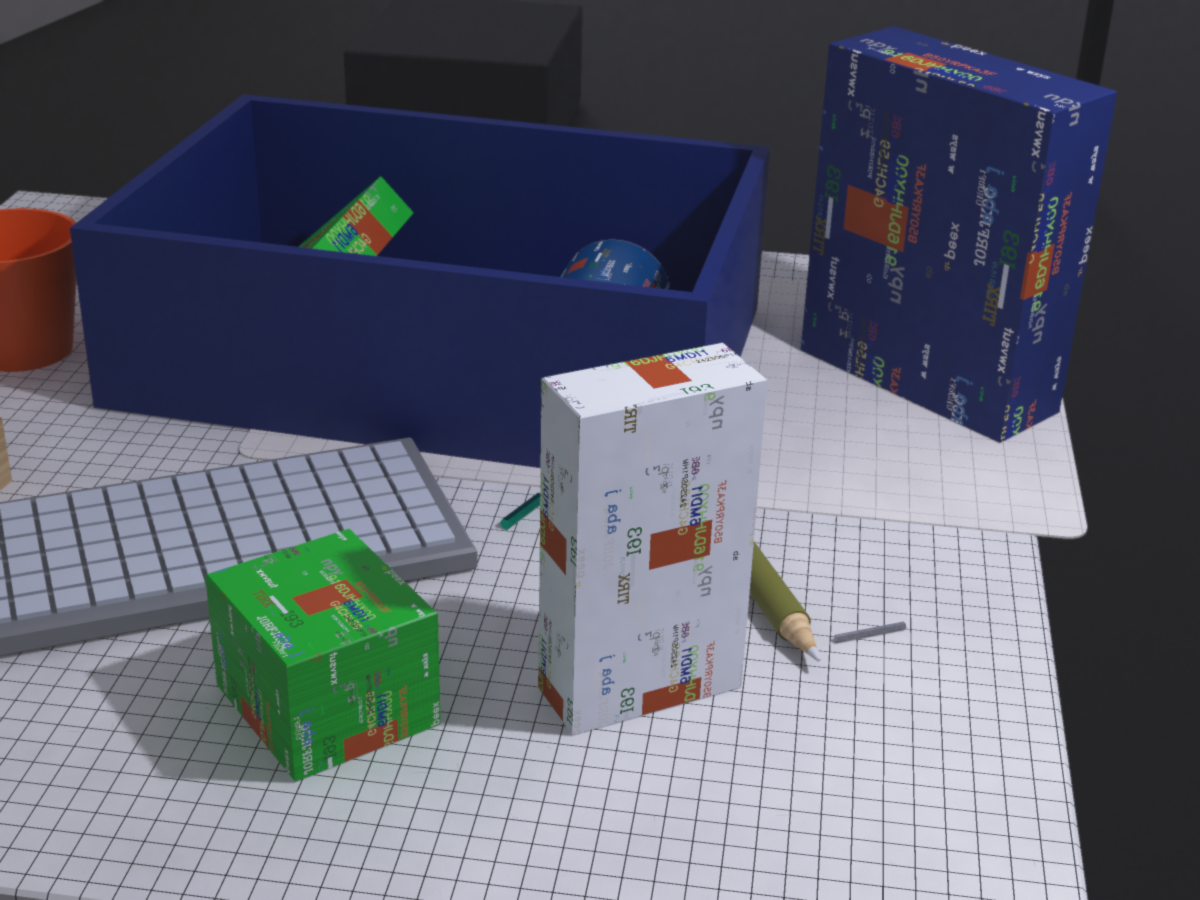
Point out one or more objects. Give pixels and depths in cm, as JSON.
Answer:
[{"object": "box", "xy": [324, 652], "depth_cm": 75.6}]

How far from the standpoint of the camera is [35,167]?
3.56 m

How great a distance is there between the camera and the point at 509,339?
38.94 inches

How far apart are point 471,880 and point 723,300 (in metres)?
0.42

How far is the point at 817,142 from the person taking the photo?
12.552 feet

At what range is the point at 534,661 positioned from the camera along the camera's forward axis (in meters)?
0.86

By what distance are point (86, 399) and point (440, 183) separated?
0.30m

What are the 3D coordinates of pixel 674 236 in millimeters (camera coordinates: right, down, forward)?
(52, -149, 1208)

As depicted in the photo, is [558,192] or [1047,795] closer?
[1047,795]

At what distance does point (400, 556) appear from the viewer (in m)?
0.91

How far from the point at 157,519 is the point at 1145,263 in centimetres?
269.9

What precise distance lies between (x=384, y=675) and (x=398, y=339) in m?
0.28

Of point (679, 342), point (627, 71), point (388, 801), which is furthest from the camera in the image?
point (627, 71)

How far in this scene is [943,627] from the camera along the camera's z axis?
2.945ft

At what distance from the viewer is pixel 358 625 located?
774mm

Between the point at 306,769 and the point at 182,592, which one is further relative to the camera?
the point at 182,592

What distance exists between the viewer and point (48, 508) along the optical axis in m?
0.94

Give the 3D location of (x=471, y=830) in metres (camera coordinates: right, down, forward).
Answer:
(-0.056, 0.166, 0.755)
